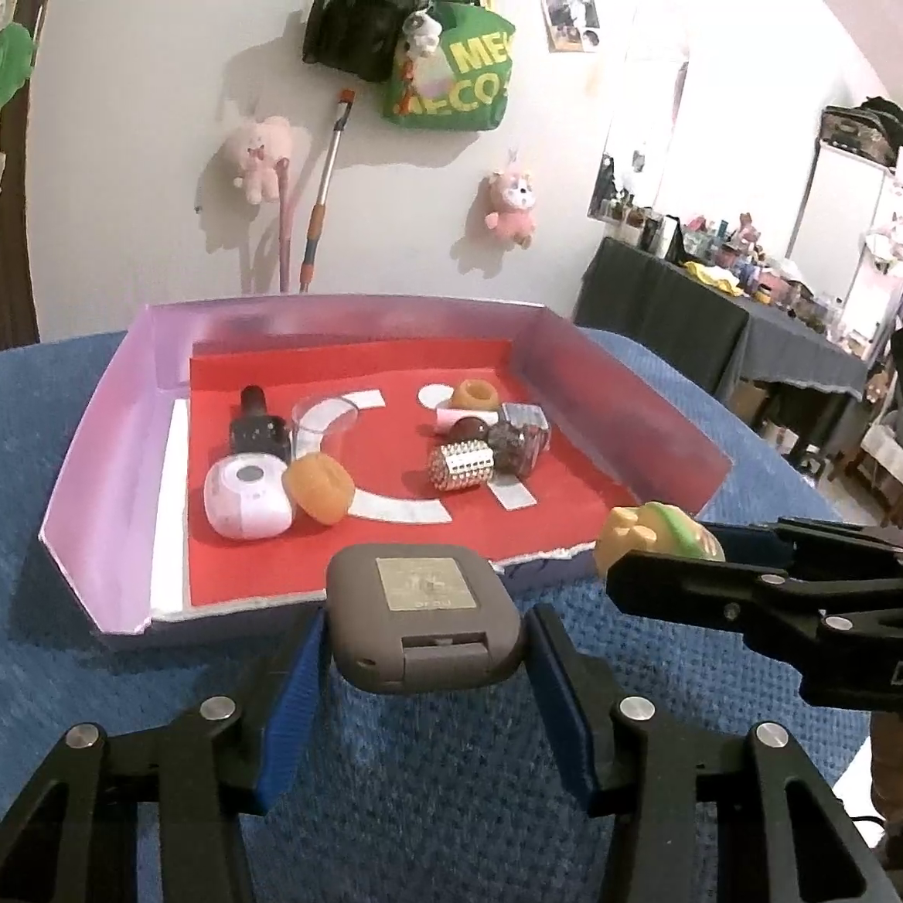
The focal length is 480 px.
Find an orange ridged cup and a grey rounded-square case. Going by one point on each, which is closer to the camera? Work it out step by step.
Orange ridged cup: pixel (317, 488), depth ~ 22.0 cm
Grey rounded-square case: pixel (425, 619), depth ~ 10.9 cm
Comparison: 10.9 < 22.0
Closer to the camera: grey rounded-square case
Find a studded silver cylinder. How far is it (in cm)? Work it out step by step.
Pixel: (464, 465)
Opposite edges: (429, 471), (493, 460)
Size in pixels = sqrt((493 - 429)**2 + (471 - 460)**2) = 65 px
Actual size ~ 3.7 cm
Depth = focal length * actual size / size in pixels = 480 * 3.7 / 65 = 27.3 cm
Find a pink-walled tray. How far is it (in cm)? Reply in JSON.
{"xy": [97, 480], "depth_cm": 17.5}
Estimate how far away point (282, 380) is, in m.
0.327
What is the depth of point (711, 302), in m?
1.066
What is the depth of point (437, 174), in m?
1.155
